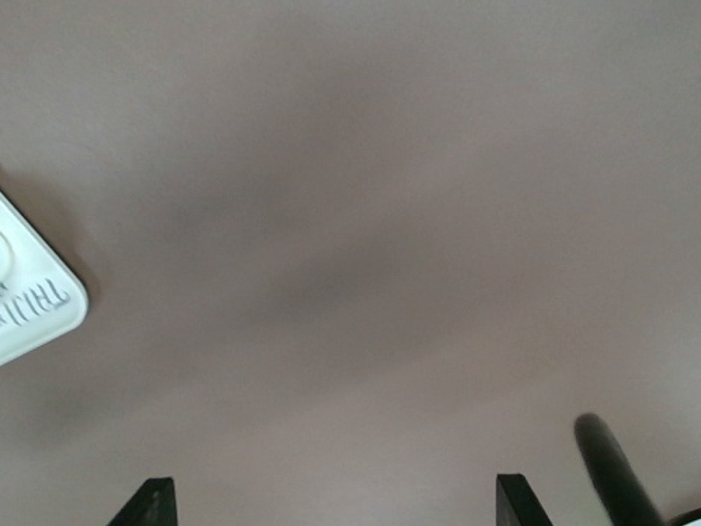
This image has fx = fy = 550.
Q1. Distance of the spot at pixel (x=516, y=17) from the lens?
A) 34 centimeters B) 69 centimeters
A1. A

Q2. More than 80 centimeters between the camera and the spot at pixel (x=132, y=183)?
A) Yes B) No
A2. B

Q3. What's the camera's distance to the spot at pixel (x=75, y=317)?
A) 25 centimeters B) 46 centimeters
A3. B

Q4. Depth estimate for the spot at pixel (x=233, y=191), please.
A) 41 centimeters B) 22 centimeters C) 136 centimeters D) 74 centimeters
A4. A

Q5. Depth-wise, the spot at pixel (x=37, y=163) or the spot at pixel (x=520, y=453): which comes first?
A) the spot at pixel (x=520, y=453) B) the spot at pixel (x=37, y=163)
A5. B

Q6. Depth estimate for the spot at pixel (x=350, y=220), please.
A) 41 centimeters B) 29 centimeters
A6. A

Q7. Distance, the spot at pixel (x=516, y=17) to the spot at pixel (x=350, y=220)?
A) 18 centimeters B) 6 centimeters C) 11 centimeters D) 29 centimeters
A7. A

